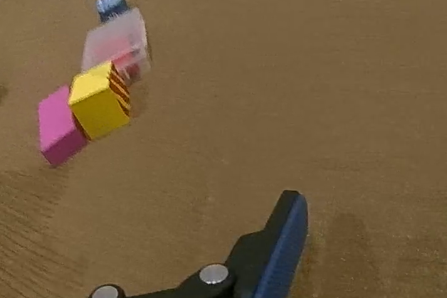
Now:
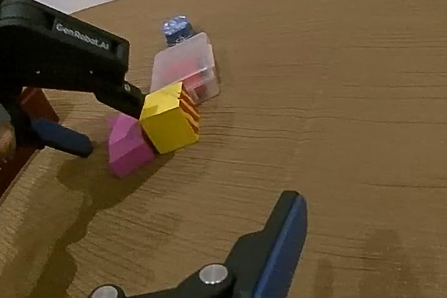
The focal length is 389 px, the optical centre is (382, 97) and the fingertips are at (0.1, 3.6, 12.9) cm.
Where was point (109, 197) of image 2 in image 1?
[39, 185]
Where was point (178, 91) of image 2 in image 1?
[108, 71]
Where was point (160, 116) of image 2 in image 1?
[90, 98]
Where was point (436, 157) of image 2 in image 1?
[387, 135]
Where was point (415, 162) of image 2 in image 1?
[365, 141]
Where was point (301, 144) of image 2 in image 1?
[241, 124]
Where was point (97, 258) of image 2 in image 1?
[31, 247]
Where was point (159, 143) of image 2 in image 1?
[89, 128]
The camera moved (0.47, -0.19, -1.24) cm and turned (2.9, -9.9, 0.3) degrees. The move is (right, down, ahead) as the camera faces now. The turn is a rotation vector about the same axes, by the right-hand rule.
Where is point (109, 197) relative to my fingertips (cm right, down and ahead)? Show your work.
In image 1: (39, 185)
Lens distortion: too large to triangulate
Depth: about 20.2 cm
Right of the camera: about -17.9 cm
Down from the camera: about 6.6 cm
From the fingertips = (right, down, depth) - fingertips = (-17.9, 6.6, 20.2) - (0.1, 3.6, 12.9) = (-18.0, 3.0, 7.3) cm
Between the fingers? no
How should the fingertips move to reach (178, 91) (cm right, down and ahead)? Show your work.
In image 1: (108, 71)
Lens distortion: too large to triangulate
Depth: about 22.8 cm
Right of the camera: about -13.3 cm
Down from the camera: about -0.4 cm
From the fingertips = (right, down, depth) - fingertips = (-13.3, -0.4, 22.8) - (0.1, 3.6, 12.9) = (-13.4, -4.0, 9.9) cm
Between the fingers? no
